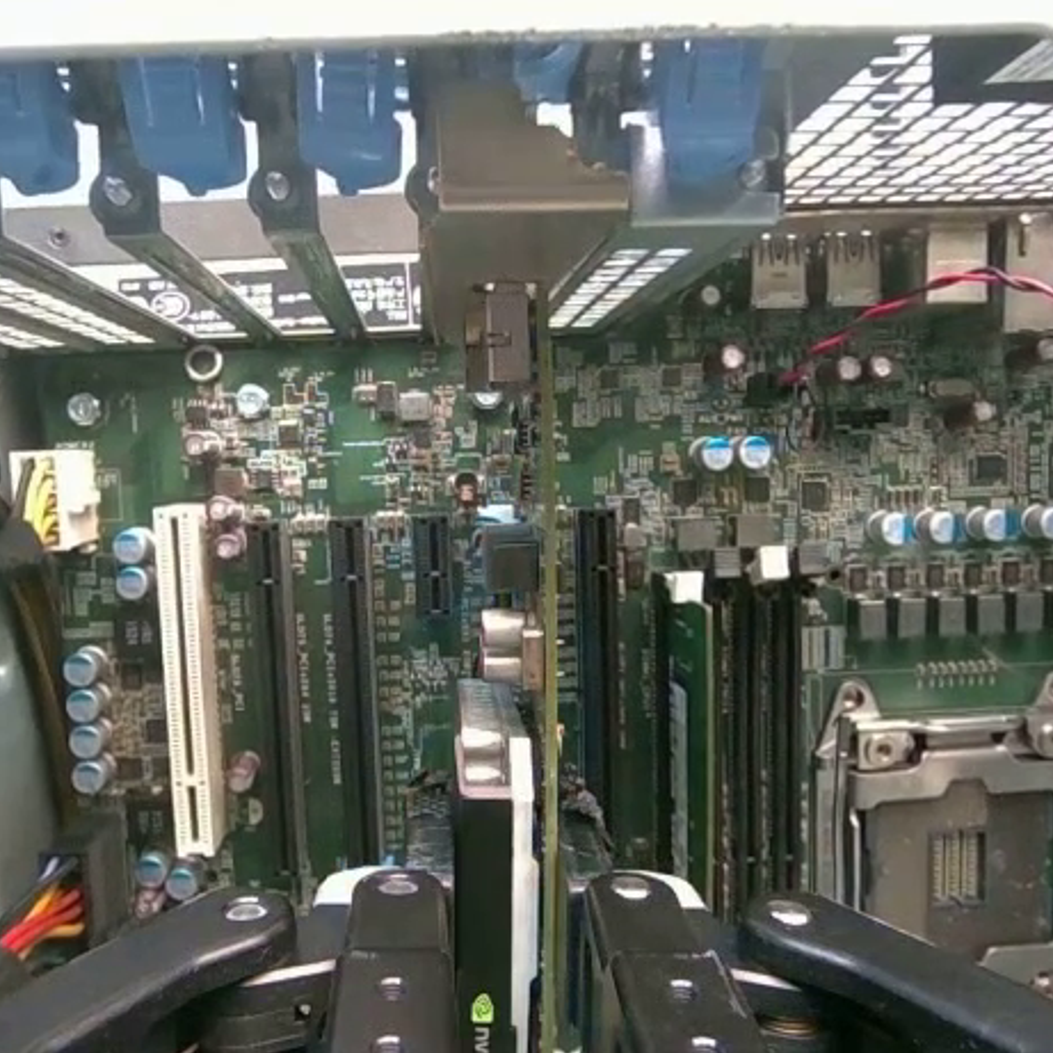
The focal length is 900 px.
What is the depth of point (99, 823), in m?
0.22
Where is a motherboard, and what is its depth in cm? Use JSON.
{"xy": [796, 437], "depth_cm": 22.8}
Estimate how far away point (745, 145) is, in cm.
10.6
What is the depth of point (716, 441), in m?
0.22
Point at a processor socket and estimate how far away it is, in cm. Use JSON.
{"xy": [958, 839], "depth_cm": 23.6}
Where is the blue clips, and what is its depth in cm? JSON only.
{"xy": [181, 119], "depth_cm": 10.0}
